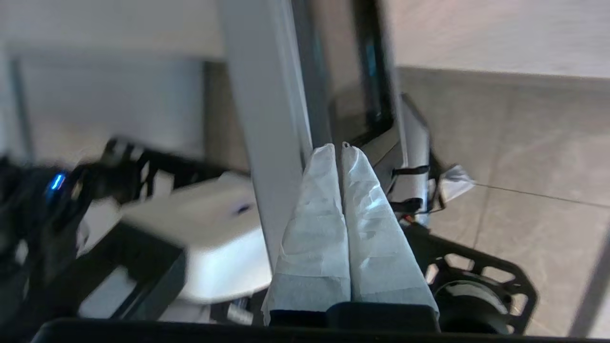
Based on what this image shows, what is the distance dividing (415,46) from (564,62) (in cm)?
14.3

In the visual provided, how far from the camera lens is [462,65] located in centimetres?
33.1

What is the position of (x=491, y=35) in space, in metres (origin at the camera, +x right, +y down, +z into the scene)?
(0.193, -0.142, 0.315)

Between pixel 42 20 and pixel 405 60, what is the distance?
66.6 centimetres

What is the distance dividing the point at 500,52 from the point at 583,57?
0.07 meters

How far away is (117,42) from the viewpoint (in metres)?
0.51

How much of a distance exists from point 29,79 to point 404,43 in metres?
0.77

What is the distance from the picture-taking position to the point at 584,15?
28.4 centimetres

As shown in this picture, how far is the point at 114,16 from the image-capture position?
1.652ft

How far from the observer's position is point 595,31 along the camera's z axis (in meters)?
0.28

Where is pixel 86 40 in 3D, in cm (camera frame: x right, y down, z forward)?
(-38.6, -23.4, 54.0)

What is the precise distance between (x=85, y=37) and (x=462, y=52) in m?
0.61

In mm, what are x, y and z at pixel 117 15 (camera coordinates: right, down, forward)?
(-308, -257, 500)

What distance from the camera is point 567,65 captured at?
0.30 metres

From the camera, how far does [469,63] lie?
1.075 ft

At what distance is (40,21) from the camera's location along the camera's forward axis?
57.5 cm

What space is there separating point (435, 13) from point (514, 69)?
0.10 meters

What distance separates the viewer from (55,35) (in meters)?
0.57
